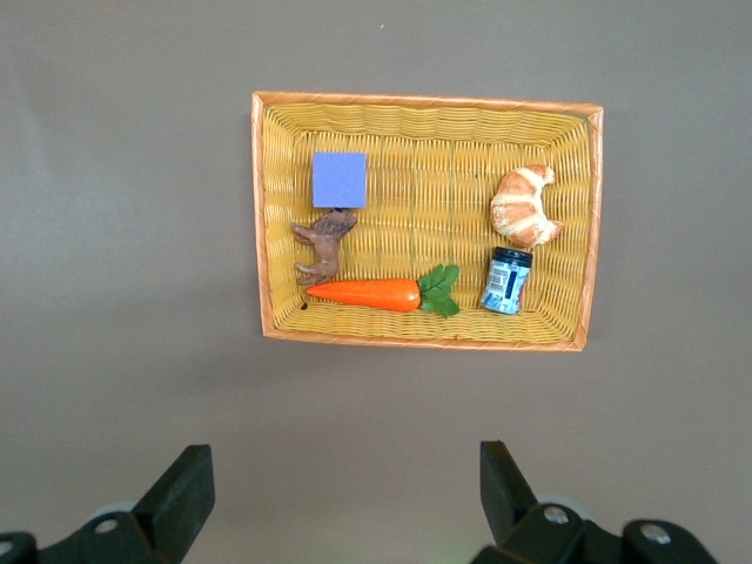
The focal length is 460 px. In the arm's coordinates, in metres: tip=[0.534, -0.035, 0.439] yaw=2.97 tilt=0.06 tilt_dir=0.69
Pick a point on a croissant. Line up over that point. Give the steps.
Croissant: at (518, 217)
Going straight down, the gripper lands at: (380, 275)
Offset right in the picture ~ 0.164 m
Offset up in the picture ~ 0.074 m
Picture right, in the arm's axes = (cos(yaw), sin(yaw)) = (cos(2.97), sin(2.97)) = (-0.985, 0.171)
Picture up, in the arm's axes = (-sin(yaw), cos(yaw)) = (-0.171, -0.985)
Move = offset right * picture right + offset up * picture up = 0.164 * (-0.985, 0.171) + 0.074 * (-0.171, -0.985) = (-0.174, -0.045) m
Goal = tip + move = (0.534, -0.035) + (-0.174, -0.045) = (0.360, -0.080) m
Length of the move = sqrt((-0.174)**2 + (-0.045)**2) = 0.180 m
Lined up already (within 0.02 m)? 0.180 >= 0.02, so no
